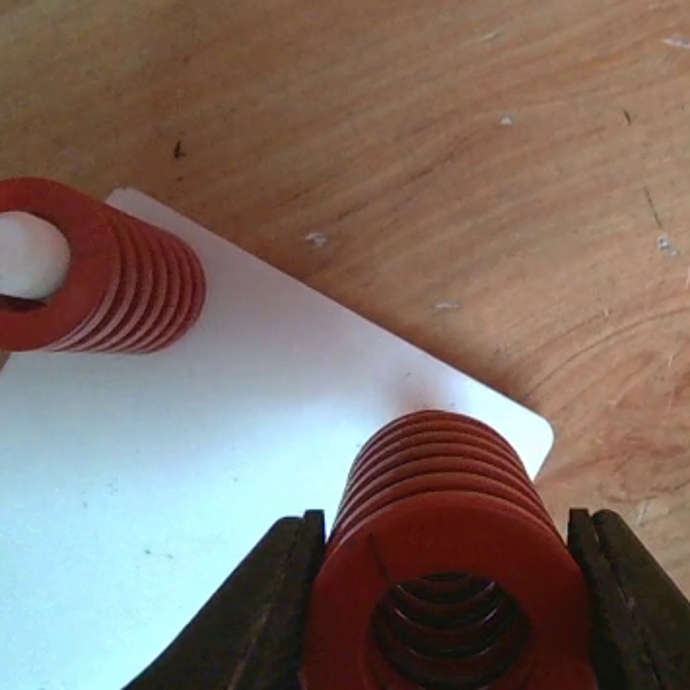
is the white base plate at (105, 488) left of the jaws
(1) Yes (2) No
1
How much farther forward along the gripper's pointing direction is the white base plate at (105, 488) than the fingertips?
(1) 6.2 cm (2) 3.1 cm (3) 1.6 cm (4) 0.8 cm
1
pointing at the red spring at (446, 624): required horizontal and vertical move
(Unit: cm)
0.0 cm to the left and 0.4 cm down
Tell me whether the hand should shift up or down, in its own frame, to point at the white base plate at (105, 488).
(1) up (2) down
2
